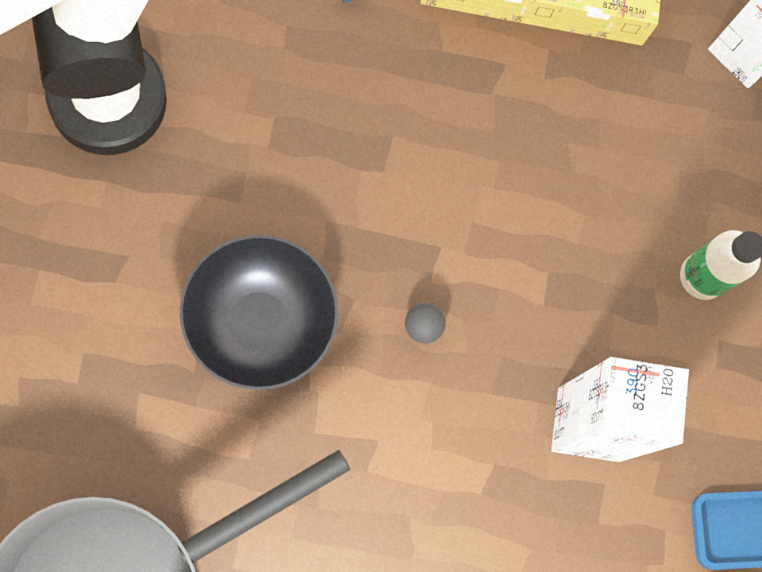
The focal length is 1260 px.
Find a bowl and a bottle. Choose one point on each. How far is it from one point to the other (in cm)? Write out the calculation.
Bowl: at (259, 312), depth ≈ 132.2 cm
Bottle: at (721, 264), depth ≈ 128.1 cm
Difference in the image plane ≈ 47.6 cm
Depth difference = 132.2 − 128.1 = 4.1 cm
Total distance = √(difference in the image plane² + depth difference²) = √(47.6² + 4.1²) = 47.8 cm
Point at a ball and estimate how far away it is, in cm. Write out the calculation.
Position in the image: (425, 322)
Opposite edges: (411, 309), (439, 337)
Apparent size = √((439 − 411)² + (337 − 309)²) = 40 px
True size ≈ 4.0 cm
Distance from the camera = focal length × true size ÷ apparent size = 1260 × 4.0 ÷ 40 = 126.0 cm
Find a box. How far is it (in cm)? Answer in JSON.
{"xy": [621, 410], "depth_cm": 113.3}
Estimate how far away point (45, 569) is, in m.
1.245
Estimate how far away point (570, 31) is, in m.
1.430
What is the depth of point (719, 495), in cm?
132.0
